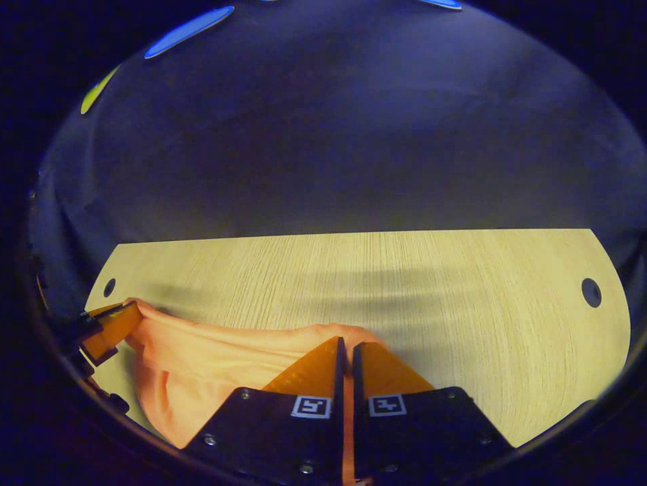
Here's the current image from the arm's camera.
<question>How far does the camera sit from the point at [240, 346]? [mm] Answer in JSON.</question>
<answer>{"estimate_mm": 178}</answer>
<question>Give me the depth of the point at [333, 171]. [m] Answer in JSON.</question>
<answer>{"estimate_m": 0.217}</answer>
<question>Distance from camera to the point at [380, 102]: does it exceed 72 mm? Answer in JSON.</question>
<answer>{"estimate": true}</answer>
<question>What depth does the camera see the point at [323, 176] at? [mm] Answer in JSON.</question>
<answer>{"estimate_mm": 223}</answer>
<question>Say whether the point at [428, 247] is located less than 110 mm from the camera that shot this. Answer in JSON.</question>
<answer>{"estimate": false}</answer>
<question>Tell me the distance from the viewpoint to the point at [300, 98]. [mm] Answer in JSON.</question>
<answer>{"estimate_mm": 156}</answer>
